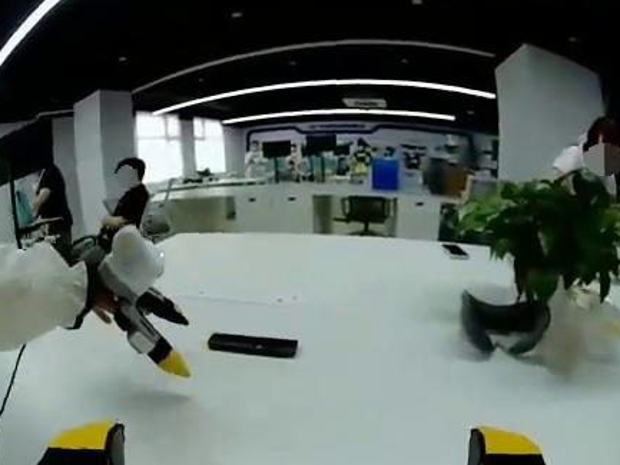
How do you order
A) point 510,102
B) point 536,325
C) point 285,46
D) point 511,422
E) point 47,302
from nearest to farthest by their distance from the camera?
point 47,302 → point 511,422 → point 536,325 → point 510,102 → point 285,46

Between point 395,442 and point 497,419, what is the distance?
0.486ft

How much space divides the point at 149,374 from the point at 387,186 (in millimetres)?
2940

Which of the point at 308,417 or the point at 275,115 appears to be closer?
the point at 308,417

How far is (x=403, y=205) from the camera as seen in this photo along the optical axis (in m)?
2.60

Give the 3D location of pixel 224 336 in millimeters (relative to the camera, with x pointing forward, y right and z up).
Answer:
(478, -147, -176)

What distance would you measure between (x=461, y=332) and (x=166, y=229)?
2.80 metres

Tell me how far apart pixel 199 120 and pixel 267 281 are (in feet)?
17.51

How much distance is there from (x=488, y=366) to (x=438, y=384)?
105 mm

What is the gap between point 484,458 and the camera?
0.207ft

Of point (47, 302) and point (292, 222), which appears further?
point (292, 222)

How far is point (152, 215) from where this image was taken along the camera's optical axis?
2.79m

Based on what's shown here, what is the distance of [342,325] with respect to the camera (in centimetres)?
53.3

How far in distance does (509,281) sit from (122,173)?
2.65 metres

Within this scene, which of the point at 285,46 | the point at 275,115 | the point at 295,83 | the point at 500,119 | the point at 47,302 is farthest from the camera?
the point at 275,115

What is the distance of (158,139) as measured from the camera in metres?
4.58

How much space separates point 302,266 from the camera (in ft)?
2.76

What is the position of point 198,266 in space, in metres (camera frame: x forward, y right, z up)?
(0.863, -0.336, -0.097)

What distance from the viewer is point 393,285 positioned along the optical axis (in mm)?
701

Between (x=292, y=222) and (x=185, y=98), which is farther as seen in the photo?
(x=185, y=98)

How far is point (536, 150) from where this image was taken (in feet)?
6.86

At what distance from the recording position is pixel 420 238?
2601 millimetres

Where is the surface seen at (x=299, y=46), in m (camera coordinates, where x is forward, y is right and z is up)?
(3.252, -0.086, 2.345)
